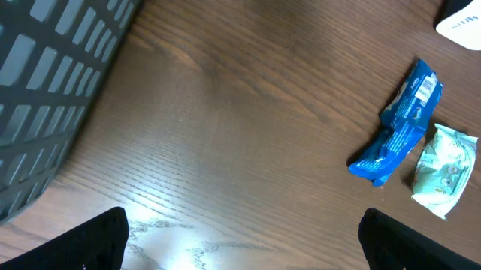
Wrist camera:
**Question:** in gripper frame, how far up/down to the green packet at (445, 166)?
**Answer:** down by 10.8 cm

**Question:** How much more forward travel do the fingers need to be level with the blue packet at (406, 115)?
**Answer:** about 21.0 cm

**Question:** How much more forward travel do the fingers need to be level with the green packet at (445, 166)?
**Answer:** about 20.4 cm

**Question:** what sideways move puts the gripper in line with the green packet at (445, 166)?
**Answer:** right by 27.5 cm

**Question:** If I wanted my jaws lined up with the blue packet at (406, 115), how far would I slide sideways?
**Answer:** right by 20.5 cm

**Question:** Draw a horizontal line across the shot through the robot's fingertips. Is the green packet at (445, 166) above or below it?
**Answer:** above

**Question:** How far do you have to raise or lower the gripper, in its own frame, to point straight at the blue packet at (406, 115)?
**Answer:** down by 3.7 cm

